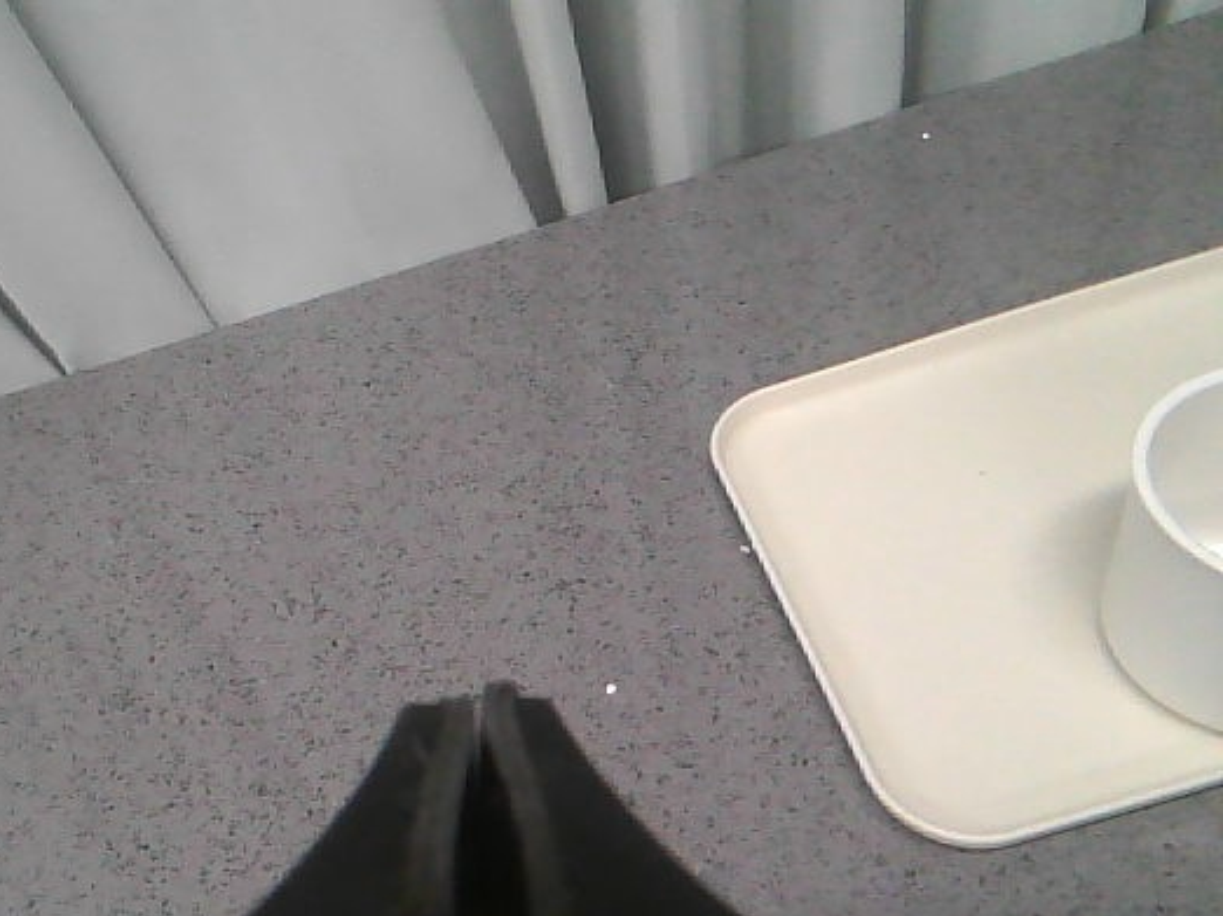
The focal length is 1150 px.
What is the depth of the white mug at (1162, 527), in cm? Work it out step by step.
Real size ≈ 10.2 cm
Edge pixels: (1162, 399), (1162, 703)
Size in pixels = 703 - 399 = 304 px
Distance = focal length * real size / size in pixels = 1150 * 10.2 / 304 = 38.6 cm
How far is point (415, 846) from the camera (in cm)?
8.4
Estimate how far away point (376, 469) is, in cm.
55.4
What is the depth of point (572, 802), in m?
0.092
